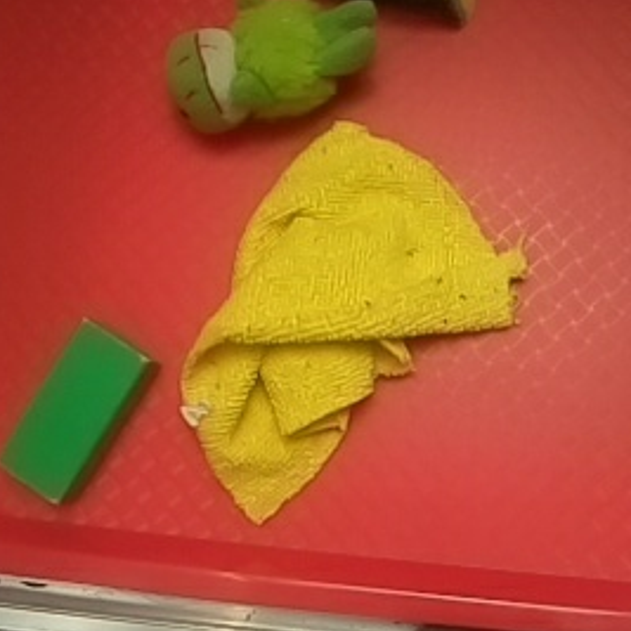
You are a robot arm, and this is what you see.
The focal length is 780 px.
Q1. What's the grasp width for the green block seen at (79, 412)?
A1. The true width of the green block seen at (79, 412) is 0.03 metres.

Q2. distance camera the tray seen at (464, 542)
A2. Looking through the camera, the tray seen at (464, 542) is about 0.29 metres away.

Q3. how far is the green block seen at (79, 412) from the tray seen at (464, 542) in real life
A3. The Euclidean distance from the tray seen at (464, 542) to the green block seen at (79, 412) measures 0.15 metres.

